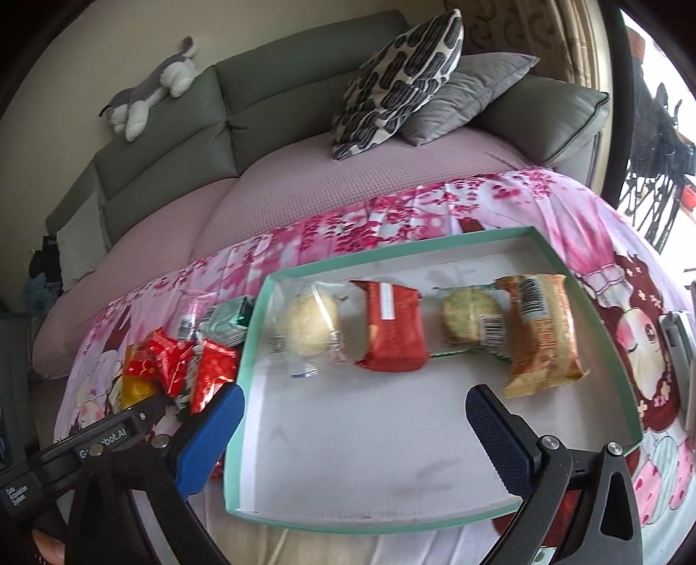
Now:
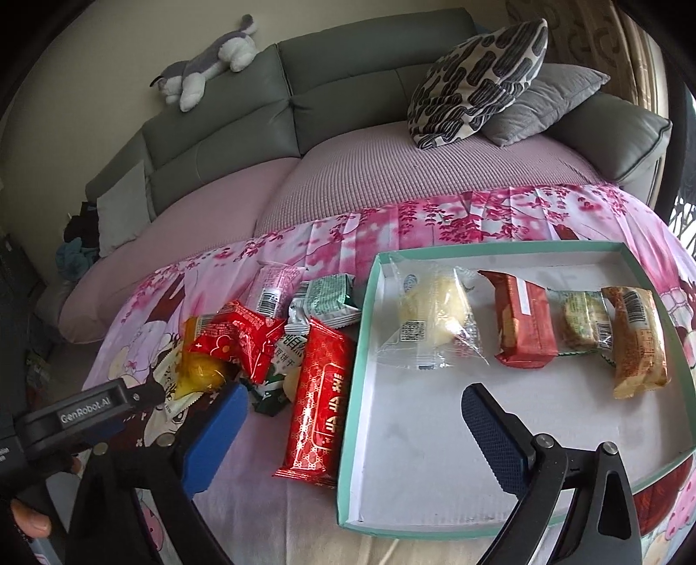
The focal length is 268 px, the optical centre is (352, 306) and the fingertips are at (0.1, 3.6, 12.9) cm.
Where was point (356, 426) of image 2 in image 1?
[242, 430]
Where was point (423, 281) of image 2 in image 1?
[287, 299]
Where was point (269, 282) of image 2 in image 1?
[185, 310]
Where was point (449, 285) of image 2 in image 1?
[308, 300]
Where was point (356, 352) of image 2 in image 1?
[240, 366]
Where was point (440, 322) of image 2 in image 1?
[300, 335]
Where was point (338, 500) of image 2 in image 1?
[224, 491]
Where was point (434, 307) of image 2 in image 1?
[293, 322]
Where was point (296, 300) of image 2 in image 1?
[202, 323]
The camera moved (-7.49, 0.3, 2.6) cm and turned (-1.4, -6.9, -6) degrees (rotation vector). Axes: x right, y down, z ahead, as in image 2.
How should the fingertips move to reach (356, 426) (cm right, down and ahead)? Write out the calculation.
Same point in image 1: (242, 430)
Lens distortion: too large to triangulate
Depth ≈ 16.4 cm
Right of the camera ≈ 0.2 cm
Down from the camera ≈ 7.9 cm
From the fingertips = (right, down, depth) − fingertips = (0.2, 7.9, 16.4) − (0.1, 3.6, 12.9) = (0.1, 4.3, 3.5) cm
Would closing now pinch that exact spot? no
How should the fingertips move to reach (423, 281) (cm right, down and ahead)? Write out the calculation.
Same point in image 1: (287, 299)
Lens distortion: small
Without the rotation = (287, 299) rotated by (1.4, 6.9, 6) degrees = (322, 288)
Parallax in x = 322 − 423 = -101 px
Pixels from centre = 322 − 352 = -30 px
Depth = (focal length × move right − pixels from centre × move ahead) ÷ parallax = (268 × (-7.49) − (-30) × 2.6) ÷ (-101) = (-2007.32 − (-78)) ÷ (-101) = -1929.32 ÷ (-101) = 19.1 cm
Right of the camera = (x − centre x) × depth ÷ focal length = (423 − 352) × 19.1 ÷ 268 = 5.1 cm
Down from the camera = (y − centre y) × depth ÷ focal length = (281 − 306) × 19.1 ÷ 268 = -1.8 cm
From the fingertips = (right, down, depth) − fingertips = (5.1, -1.8, 19.1) − (0.1, 3.6, 12.9) = (5.0, -5.4, 6.2) cm
Would closing now pinch that exact spot? no
